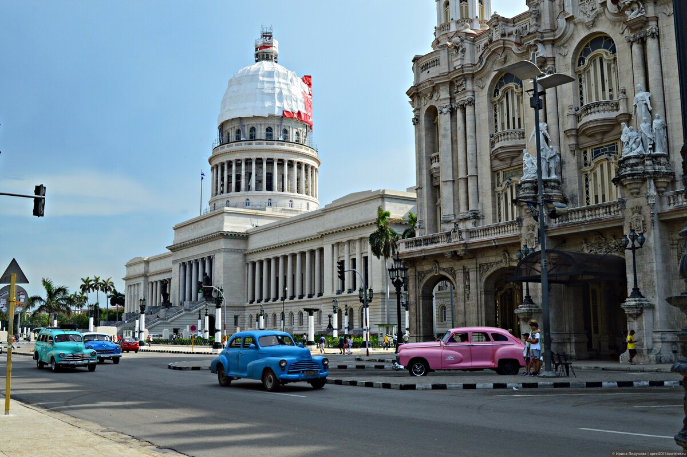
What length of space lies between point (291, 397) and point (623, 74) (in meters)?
26.1

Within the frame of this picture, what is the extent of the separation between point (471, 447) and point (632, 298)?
2212 centimetres

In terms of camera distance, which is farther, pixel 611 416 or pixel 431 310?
pixel 431 310

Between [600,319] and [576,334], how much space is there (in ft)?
10.3

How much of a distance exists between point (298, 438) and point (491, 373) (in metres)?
17.4

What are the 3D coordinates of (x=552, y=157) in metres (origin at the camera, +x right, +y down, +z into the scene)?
(11.01, -3.73, 37.34)

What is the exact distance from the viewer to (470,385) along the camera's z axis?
820 inches

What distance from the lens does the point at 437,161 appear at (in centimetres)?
4703

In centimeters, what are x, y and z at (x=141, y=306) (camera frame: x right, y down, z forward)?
(-2208, 849, 7744)

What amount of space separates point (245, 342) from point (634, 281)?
17.3 metres

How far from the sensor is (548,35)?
128ft

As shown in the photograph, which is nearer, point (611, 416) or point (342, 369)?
point (611, 416)

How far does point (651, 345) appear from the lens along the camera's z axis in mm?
29203

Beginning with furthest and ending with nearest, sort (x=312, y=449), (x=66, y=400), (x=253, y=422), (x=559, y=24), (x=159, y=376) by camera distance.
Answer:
(x=559, y=24) → (x=159, y=376) → (x=66, y=400) → (x=253, y=422) → (x=312, y=449)

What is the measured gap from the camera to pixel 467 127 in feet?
144

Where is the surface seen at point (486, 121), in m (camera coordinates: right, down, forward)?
(8.73, -6.50, 43.09)

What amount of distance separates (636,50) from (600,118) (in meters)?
3.64

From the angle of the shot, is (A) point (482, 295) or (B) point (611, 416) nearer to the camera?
(B) point (611, 416)

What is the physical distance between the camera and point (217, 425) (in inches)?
501

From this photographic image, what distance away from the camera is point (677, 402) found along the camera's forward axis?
15.8m

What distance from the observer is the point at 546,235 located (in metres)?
34.8

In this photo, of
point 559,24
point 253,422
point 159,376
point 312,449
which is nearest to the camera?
point 312,449

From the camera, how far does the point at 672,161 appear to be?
32438 millimetres
